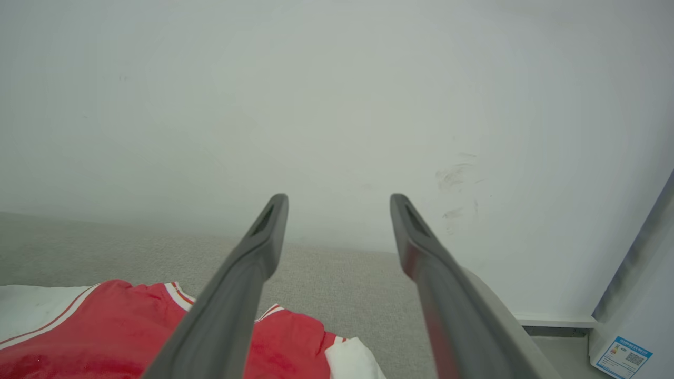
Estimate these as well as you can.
A string stretched from the point at (x=458, y=230) to the pale wall at (x=337, y=106) would measure 42cm.
The pale wall at (x=337, y=106) appears at a camera distance of 54cm.
Looking at the point at (x=221, y=63) and the point at (x=52, y=241), the one further back is the point at (x=221, y=63).
